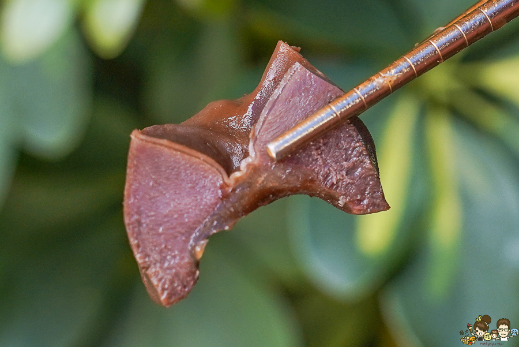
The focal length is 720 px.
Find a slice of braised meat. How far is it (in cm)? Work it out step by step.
Location: (237, 171)
Opposite edges: (128, 231), (357, 118)
Size in the image = √((357 − 128)² + (231 − 118)²) = 255 px
Physical size ≈ 3.9 cm
Depth = focal length × physical size / size in the image = 720 × 3.9 / 255 = 11.0 cm
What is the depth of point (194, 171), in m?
0.109
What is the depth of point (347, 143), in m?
0.110
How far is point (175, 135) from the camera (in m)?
0.110
